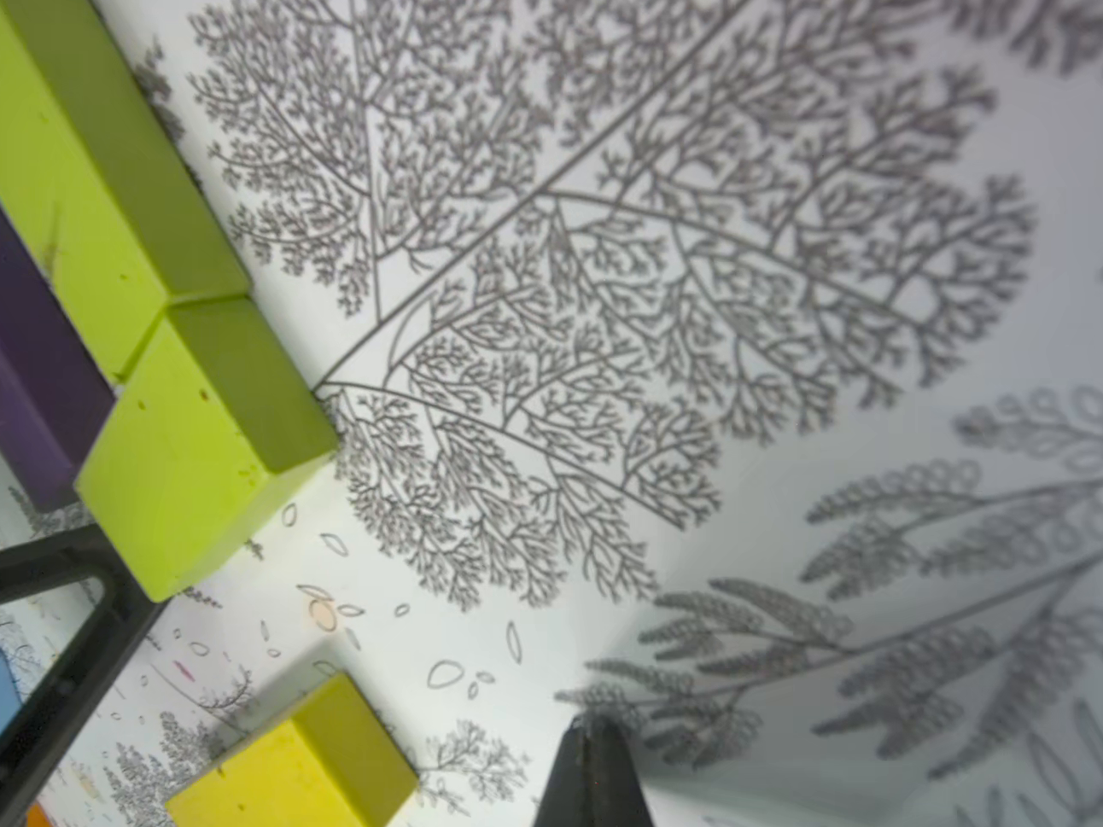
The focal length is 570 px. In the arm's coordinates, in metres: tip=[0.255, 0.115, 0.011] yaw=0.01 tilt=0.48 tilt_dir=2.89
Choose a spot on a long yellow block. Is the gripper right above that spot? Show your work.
Long yellow block: pixel (286, 789)
Where the gripper would land: (594, 742)
Error right in the picture ~ -0.065 m
Error up in the picture ~ -0.030 m
Picture right, in the arm's axes = (cos(yaw), sin(yaw)) = (cos(0.01), sin(0.01)) = (1.000, 0.010)
Picture up, in the arm's axes = (-sin(yaw), cos(yaw)) = (-0.010, 1.000)
Move = error right * picture right + error up * picture up = -0.065 * (1.000, 0.010) + (-0.030) * (-0.010, 1.000) = (-0.065, -0.031) m
Target = tip + move = (0.255, 0.115) + (-0.065, -0.031) = (0.190, 0.084) m
Length of the move = sqrt((-0.065)**2 + (-0.031)**2) = 0.072 m
Lined up (within 0.02 m)? 0.072 >= 0.02, so no
